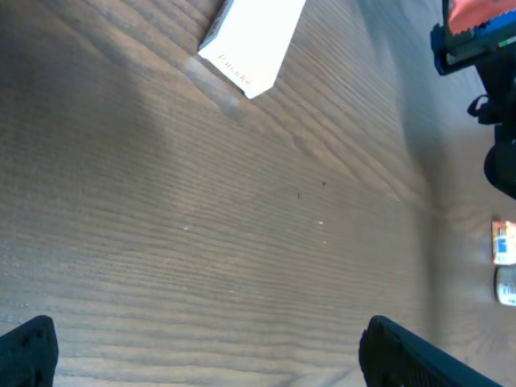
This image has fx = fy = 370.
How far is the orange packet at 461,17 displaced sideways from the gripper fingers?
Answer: 200 millimeters to the right
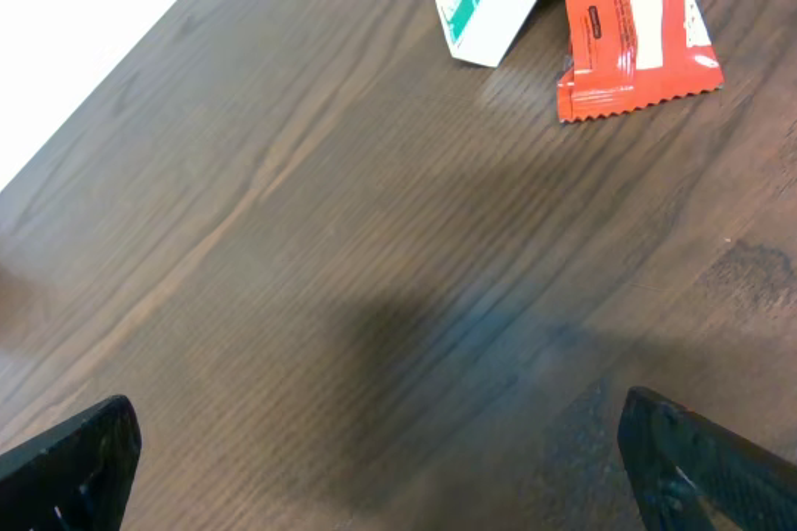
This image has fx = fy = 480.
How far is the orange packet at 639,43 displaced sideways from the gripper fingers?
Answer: 92 millimeters to the right
